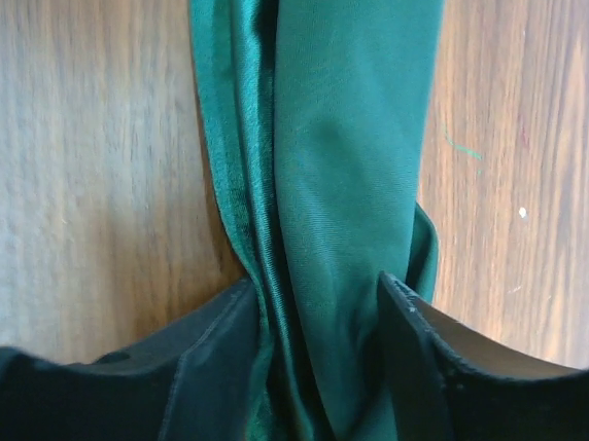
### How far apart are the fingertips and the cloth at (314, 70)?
~73 mm

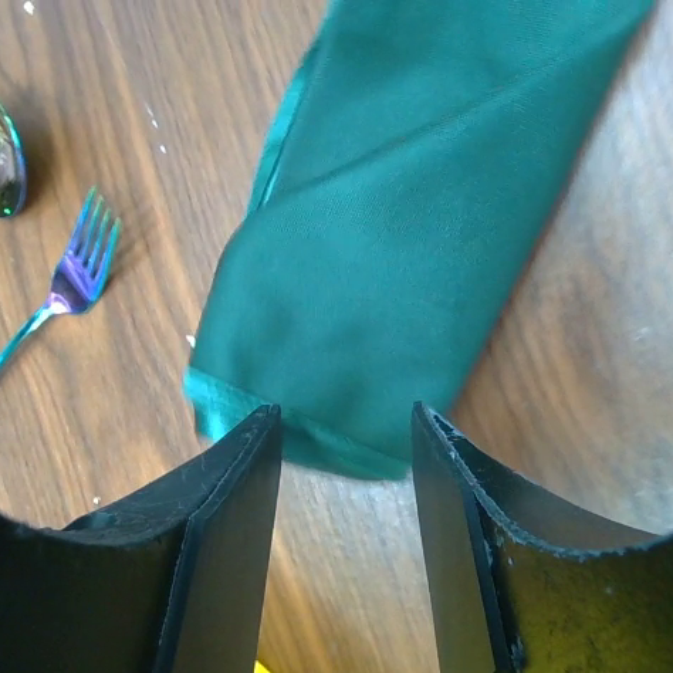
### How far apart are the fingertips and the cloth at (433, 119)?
~89 mm

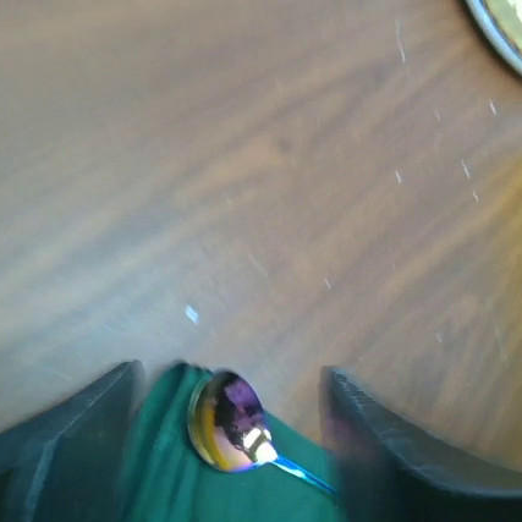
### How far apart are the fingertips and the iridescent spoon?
~73 mm

